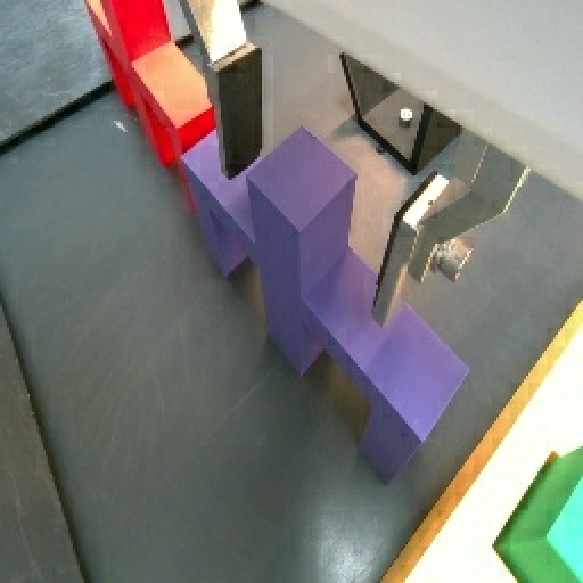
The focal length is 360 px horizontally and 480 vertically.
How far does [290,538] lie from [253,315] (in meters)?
0.098

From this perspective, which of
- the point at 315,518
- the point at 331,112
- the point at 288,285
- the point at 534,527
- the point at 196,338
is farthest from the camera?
the point at 331,112

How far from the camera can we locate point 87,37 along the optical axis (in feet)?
1.027

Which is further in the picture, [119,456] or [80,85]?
[80,85]

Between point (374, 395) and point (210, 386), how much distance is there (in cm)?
10.5

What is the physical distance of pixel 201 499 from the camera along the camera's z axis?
7.23 inches

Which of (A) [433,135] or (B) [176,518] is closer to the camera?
(B) [176,518]

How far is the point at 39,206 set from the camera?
27.2 centimetres

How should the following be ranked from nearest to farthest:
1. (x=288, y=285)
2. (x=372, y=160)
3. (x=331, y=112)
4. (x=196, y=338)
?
1. (x=288, y=285)
2. (x=196, y=338)
3. (x=372, y=160)
4. (x=331, y=112)

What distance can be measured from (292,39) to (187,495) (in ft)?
1.049

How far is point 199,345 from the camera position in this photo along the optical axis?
0.720 feet

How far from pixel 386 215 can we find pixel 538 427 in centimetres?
14.5

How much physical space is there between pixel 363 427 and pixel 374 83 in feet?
0.687

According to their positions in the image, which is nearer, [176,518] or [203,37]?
[203,37]

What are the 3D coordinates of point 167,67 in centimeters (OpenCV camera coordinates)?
(-7.4, -10.8, 22.4)

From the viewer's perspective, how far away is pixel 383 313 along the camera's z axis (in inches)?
5.30

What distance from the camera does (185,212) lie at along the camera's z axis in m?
0.263

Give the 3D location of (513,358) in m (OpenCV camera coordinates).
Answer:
(0.135, 0.029, 0.208)

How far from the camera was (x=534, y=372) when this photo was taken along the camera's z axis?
18.6 cm

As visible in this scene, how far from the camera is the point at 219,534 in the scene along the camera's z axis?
177 mm

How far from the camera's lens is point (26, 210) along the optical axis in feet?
0.885

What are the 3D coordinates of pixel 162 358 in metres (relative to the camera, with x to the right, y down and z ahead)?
(-0.074, 0.030, 0.217)

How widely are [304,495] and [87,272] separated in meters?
0.182
